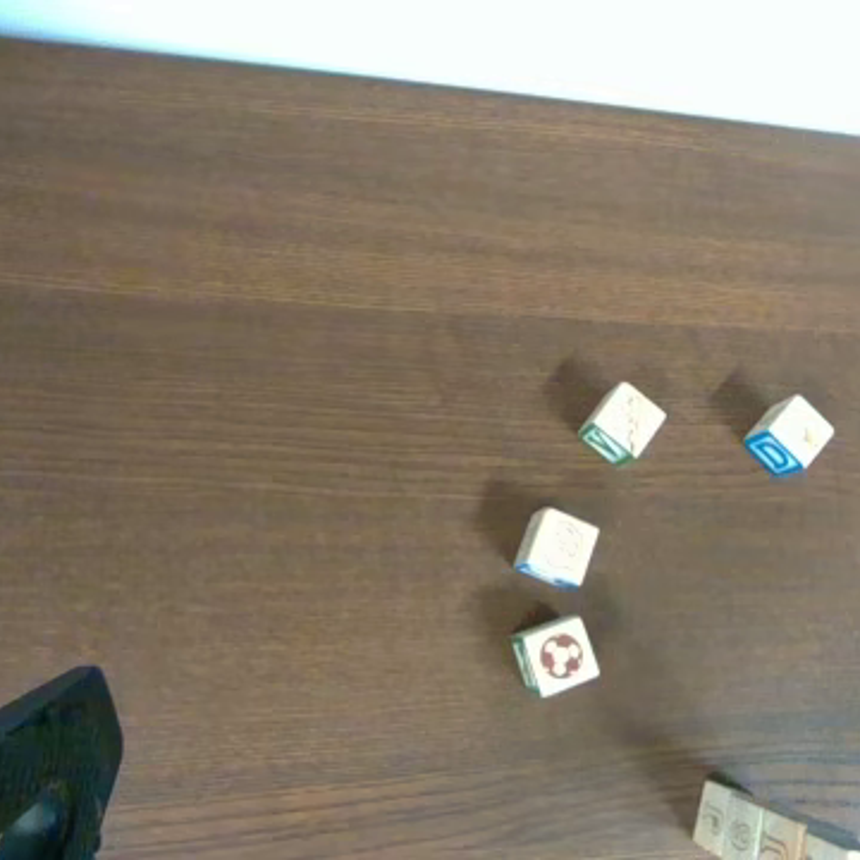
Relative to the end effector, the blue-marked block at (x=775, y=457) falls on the right.
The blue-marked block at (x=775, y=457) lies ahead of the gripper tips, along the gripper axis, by 13 in.
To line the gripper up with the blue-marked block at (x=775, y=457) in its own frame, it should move 6 in right and 5 in down.
